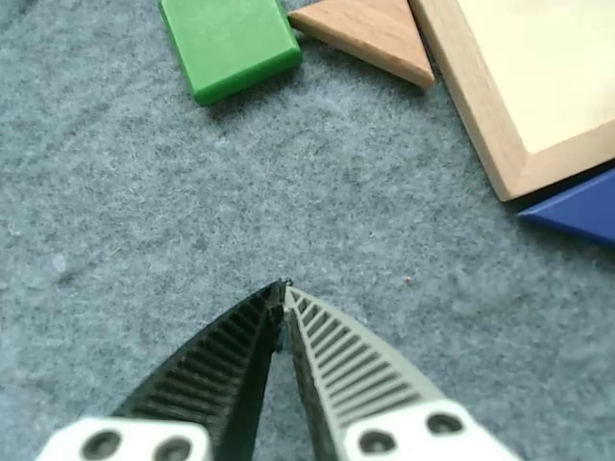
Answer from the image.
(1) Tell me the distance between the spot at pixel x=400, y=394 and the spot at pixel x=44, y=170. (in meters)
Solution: approx 0.133 meters
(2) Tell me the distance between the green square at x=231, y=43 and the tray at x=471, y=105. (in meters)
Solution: approx 0.072 meters
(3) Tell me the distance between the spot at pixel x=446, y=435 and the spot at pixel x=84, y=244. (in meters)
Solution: approx 0.122 meters
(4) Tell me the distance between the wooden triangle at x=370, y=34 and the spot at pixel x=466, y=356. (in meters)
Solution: approx 0.098 meters
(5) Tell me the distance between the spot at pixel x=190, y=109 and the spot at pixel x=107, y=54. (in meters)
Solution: approx 0.035 meters
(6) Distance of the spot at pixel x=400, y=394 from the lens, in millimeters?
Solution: About 83 millimeters from the camera.
